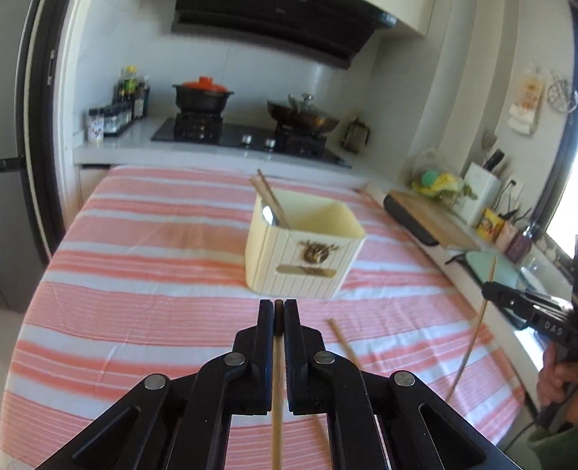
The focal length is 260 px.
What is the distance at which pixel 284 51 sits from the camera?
3.439 feet

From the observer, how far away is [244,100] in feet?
3.769

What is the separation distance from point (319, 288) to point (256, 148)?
62.4 cm

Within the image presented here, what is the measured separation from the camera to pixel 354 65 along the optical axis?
3.848 feet

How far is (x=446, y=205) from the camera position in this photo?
98.7 cm

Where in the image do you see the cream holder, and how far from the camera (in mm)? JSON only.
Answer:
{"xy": [306, 257], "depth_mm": 361}

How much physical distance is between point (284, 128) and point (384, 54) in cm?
76.9

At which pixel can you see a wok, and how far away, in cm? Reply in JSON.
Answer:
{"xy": [302, 117], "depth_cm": 90.1}

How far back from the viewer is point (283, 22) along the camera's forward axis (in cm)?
84.4

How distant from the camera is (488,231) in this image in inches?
33.46

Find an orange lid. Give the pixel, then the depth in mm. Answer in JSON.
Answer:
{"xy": [205, 85], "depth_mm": 812}

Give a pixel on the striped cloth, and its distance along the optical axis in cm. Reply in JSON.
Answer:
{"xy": [144, 282], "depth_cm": 33.6}

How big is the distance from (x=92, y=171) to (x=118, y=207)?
1.039 ft

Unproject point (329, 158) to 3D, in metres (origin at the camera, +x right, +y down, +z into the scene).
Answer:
(0.170, -0.315, 1.026)

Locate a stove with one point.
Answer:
(252, 136)

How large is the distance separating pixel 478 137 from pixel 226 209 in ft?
3.578

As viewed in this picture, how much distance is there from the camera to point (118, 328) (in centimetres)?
26.1

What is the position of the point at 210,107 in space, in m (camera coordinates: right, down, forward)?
(-0.288, -0.480, 0.849)

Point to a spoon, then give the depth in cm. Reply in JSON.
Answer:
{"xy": [268, 214], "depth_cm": 36.0}

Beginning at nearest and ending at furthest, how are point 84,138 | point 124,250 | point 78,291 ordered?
point 78,291 < point 124,250 < point 84,138

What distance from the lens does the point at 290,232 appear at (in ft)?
1.097

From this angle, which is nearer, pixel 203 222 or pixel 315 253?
pixel 315 253

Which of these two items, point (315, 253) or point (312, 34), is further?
point (312, 34)
